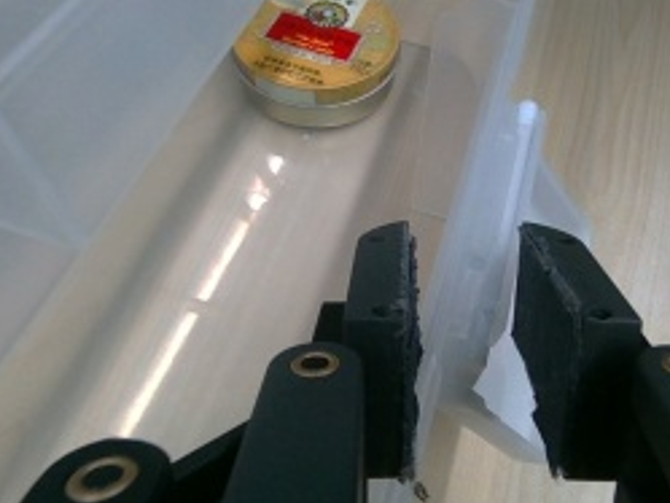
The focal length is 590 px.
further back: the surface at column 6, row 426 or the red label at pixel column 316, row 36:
The red label at pixel column 316, row 36
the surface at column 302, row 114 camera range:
24.8 cm
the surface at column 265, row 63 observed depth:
24.0 cm
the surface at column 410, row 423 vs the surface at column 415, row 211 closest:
The surface at column 410, row 423
